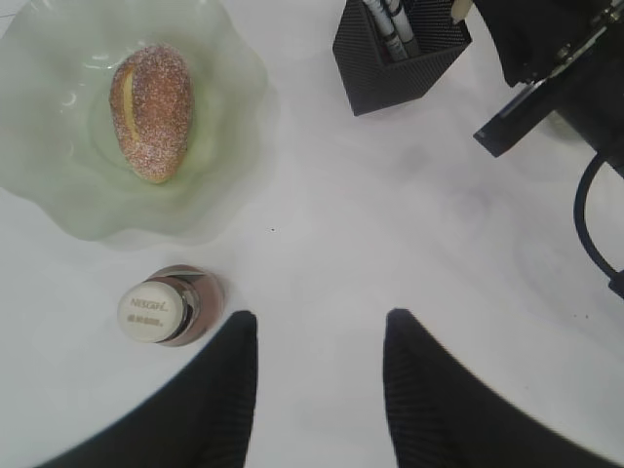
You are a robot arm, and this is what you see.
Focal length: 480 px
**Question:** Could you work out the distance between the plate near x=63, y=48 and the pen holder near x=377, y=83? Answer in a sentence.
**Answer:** The distance from the plate near x=63, y=48 to the pen holder near x=377, y=83 is 265 mm.

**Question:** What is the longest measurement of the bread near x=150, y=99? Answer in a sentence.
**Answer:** The true length of the bread near x=150, y=99, not its pixel size, is 110 mm.

